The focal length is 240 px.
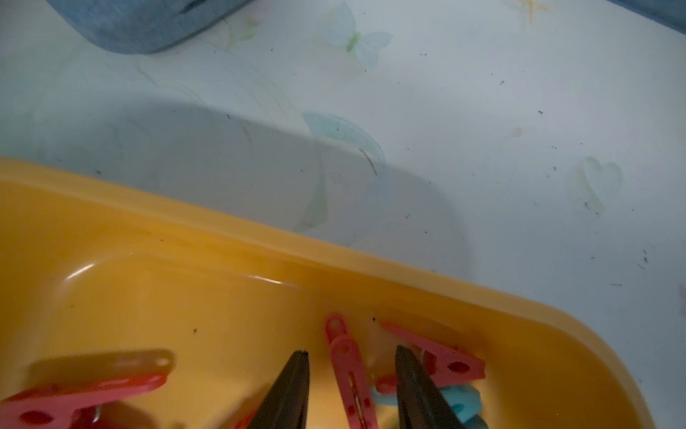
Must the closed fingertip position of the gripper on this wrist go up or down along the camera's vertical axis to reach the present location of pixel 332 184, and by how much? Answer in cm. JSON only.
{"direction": "up", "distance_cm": 7.1}

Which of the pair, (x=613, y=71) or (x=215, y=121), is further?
(x=613, y=71)

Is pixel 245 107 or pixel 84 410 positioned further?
pixel 245 107

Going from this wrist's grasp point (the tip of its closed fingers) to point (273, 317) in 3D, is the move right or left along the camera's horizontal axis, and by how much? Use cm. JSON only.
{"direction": "left", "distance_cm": 3.8}

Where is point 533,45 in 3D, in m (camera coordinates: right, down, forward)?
(0.147, -0.129, 0.190)

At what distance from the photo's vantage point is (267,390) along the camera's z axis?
119 millimetres

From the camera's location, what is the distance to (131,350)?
0.113m

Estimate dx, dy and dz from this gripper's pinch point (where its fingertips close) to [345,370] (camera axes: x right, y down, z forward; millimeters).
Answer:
(-1, 14, 17)

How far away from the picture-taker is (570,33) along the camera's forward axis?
19.8cm

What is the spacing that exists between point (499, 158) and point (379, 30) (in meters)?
0.118

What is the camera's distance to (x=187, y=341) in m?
0.117

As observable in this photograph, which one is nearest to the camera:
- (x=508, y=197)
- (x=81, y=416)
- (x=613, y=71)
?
(x=81, y=416)

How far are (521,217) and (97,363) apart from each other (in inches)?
9.70

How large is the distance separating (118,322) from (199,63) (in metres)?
0.138

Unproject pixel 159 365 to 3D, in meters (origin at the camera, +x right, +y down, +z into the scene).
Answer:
(-0.088, 0.063, 0.114)

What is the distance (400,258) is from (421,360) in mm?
52

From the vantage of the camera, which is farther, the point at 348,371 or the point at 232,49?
the point at 232,49

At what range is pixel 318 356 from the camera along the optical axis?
125 millimetres

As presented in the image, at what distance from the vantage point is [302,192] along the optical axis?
14.2 cm

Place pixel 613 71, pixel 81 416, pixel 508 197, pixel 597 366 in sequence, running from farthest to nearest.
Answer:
1. pixel 613 71
2. pixel 508 197
3. pixel 81 416
4. pixel 597 366

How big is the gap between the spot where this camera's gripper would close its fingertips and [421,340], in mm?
52

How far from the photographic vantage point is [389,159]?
154mm

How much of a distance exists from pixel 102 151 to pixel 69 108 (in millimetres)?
28

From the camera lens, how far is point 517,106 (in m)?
0.177

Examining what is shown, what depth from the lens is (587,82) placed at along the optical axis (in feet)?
0.630

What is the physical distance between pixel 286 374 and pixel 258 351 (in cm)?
4.8

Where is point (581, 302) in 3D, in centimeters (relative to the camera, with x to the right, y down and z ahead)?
(15.6, 4.9, 15.9)
